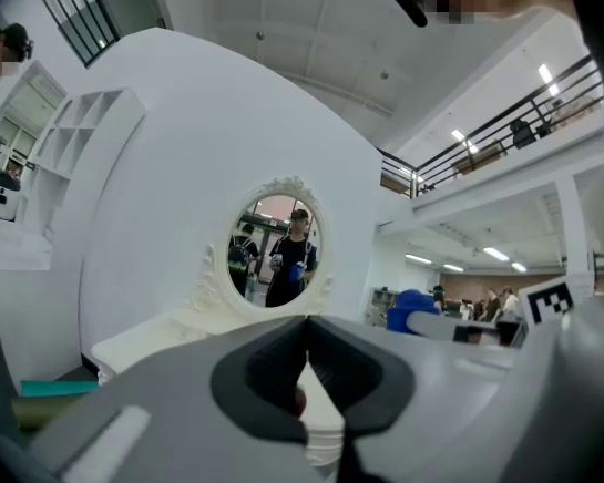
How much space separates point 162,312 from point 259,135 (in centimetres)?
110.4

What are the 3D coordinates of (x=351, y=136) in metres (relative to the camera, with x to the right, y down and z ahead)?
(0.333, -0.693, 0.971)

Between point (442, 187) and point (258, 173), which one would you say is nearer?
point (258, 173)

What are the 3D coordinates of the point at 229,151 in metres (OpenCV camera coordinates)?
(-0.401, -0.499, 0.815)

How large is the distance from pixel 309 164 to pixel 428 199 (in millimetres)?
2578

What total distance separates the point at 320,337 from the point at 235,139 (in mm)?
1051

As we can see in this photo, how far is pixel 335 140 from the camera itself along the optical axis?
94.2 centimetres

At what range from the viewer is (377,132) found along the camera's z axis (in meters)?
4.076

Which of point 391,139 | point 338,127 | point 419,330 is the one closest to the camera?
point 419,330

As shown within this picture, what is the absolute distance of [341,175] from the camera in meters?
0.920

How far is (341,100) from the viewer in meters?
3.534

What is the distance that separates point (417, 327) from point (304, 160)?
92.3cm

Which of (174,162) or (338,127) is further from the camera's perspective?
(338,127)

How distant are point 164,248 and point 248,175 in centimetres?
58.1

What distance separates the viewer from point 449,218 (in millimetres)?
2248

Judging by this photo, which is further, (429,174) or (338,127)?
(429,174)

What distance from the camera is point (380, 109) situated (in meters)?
3.446

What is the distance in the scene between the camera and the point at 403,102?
9.875ft

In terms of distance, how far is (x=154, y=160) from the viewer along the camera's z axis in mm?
729

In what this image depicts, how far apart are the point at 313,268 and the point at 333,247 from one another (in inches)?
5.74

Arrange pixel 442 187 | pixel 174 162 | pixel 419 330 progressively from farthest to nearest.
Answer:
1. pixel 442 187
2. pixel 174 162
3. pixel 419 330

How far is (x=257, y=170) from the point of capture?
83.1 cm

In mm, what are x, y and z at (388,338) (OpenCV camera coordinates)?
(42, 48, 71)
